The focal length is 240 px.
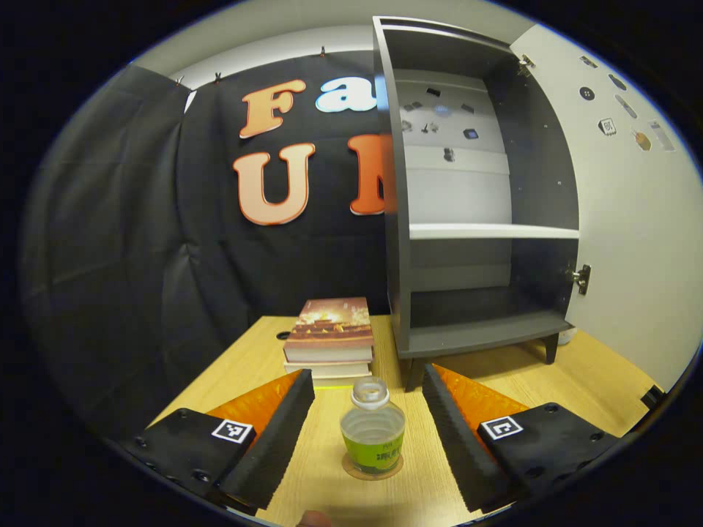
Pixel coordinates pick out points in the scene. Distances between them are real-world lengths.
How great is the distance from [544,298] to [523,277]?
100 mm

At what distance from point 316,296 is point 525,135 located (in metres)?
0.894

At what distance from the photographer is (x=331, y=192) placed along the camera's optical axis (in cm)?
74.5

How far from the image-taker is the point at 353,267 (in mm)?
792

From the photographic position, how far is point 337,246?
2.573ft

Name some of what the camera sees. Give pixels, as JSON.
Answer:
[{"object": "round brown coaster", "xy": [365, 476]}]

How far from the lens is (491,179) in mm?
532

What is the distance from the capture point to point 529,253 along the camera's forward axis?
46.6 cm

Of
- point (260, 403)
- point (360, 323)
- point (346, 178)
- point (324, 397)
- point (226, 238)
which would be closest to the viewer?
point (260, 403)

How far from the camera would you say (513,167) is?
491mm

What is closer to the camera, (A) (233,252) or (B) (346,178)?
(B) (346,178)

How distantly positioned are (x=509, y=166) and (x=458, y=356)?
611 millimetres

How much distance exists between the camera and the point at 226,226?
33.04 inches

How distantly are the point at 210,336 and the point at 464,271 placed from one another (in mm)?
1011

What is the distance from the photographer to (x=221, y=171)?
778mm

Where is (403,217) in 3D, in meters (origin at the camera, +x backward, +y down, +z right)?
(-0.299, -0.069, 0.068)

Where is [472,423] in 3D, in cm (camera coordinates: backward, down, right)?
(-6.8, 7.9, 5.1)

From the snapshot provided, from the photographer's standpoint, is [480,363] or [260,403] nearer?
[260,403]
